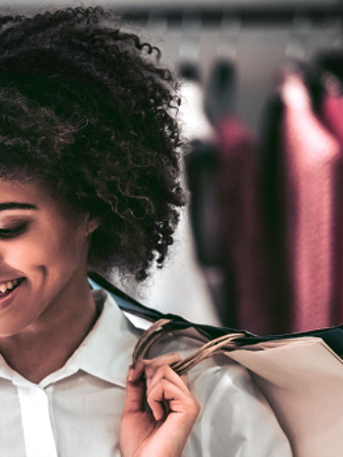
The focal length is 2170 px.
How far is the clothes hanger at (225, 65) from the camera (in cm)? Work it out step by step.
Endpoints: (223, 19), (217, 125)
Physical span ≈ 16.3 cm
Span in pixels = sqrt((223 - 217)^2 + (125 - 19)^2) = 106 px
Distance from the camera = focal length * physical span / span in pixels = 2170 * 16.3 / 106 = 333.7 cm
